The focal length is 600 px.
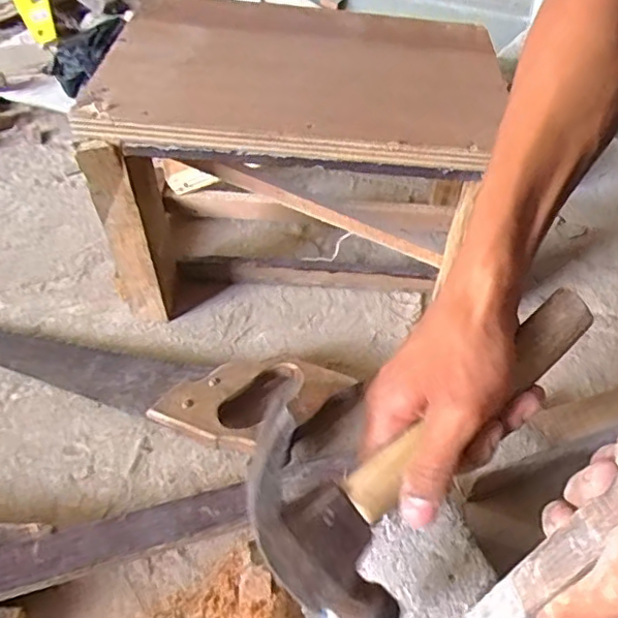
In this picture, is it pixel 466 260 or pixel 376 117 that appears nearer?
pixel 466 260

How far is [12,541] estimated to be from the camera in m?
0.427

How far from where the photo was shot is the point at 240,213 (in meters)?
0.669

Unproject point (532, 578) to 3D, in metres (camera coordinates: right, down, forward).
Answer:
(0.108, 0.129, 0.285)

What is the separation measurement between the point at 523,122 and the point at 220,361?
0.334 metres

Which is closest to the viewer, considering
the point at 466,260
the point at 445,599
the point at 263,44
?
the point at 466,260

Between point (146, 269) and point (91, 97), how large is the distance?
0.152 m

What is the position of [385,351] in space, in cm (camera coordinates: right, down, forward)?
(7.4, 3.9, 55.6)

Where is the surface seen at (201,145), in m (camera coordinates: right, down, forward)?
(-0.074, -0.116, 0.428)

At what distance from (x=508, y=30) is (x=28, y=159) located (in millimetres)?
673

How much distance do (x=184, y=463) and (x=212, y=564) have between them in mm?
82

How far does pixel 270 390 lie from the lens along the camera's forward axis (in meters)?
0.531

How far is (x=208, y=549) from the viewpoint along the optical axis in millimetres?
445

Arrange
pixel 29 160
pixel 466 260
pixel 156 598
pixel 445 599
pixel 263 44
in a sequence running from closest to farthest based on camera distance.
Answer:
pixel 466 260
pixel 445 599
pixel 156 598
pixel 263 44
pixel 29 160

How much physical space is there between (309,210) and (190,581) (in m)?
0.297

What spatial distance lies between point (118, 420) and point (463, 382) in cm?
32.5

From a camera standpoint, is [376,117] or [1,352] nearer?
[376,117]

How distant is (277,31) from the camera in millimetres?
515

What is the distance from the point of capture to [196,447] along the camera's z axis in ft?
1.621

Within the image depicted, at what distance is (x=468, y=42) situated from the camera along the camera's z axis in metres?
0.525

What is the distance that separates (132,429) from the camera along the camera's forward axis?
0.508 metres

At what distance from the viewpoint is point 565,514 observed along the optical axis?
28.6cm

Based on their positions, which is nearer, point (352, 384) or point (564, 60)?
point (564, 60)
